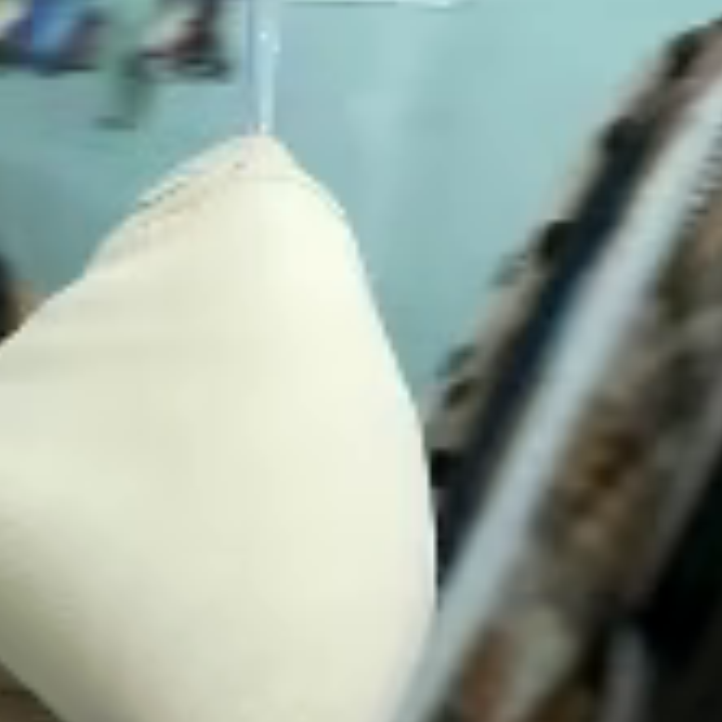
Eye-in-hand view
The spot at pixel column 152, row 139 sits 2.35 m from the camera.
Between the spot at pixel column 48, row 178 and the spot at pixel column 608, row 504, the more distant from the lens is the spot at pixel column 48, row 178.
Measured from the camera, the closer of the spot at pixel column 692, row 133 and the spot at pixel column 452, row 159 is the spot at pixel column 692, row 133.
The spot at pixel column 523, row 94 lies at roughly 2.48 m from the camera.
